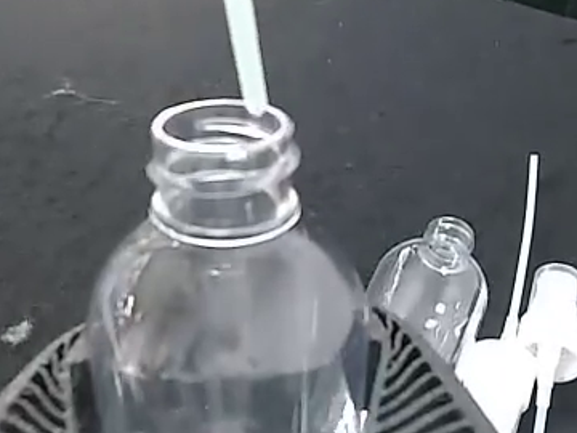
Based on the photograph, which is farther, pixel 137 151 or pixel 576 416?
pixel 137 151

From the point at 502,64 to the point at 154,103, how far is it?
189mm

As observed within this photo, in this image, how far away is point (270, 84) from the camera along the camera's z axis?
1.307 feet

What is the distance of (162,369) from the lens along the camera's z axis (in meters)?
0.110

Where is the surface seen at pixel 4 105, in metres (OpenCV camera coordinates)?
(-0.157, -0.061, 0.398)

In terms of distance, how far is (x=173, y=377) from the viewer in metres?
0.110

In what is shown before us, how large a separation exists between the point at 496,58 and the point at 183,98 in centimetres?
17.2

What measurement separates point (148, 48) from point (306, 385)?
35.3 cm

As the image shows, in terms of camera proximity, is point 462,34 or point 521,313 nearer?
point 521,313

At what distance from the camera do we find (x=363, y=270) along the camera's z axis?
302 mm

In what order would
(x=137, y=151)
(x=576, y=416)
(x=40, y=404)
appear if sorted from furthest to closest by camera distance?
(x=137, y=151)
(x=576, y=416)
(x=40, y=404)

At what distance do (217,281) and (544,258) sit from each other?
8.90 inches

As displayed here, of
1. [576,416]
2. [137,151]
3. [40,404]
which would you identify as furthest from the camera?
[137,151]

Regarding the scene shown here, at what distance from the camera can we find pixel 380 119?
0.372 meters

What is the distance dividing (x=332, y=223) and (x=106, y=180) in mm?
113

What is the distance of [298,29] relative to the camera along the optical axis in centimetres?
43.6

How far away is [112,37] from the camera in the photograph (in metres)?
0.442

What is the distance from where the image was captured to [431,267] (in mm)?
265

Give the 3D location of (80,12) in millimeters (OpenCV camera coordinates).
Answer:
(-133, -131, 466)

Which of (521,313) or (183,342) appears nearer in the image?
(183,342)

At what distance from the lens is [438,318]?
0.255 metres

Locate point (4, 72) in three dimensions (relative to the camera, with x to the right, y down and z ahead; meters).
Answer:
(-0.165, -0.083, 0.421)

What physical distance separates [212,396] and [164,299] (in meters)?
0.017
